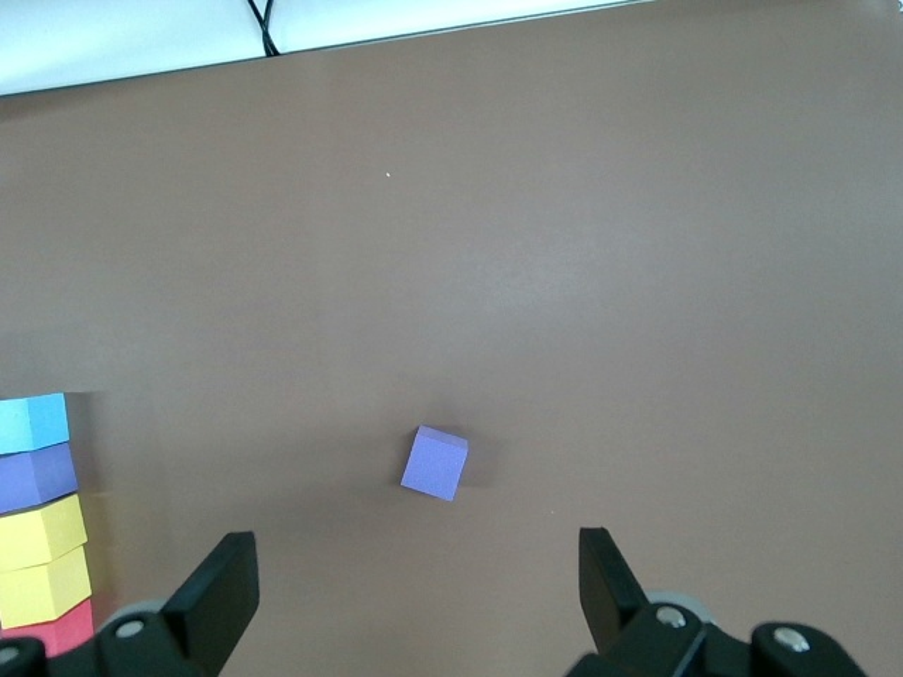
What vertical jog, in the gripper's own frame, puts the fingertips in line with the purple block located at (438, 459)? 12.0 centimetres down
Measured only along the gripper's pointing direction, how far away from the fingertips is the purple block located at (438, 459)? 42.4 centimetres
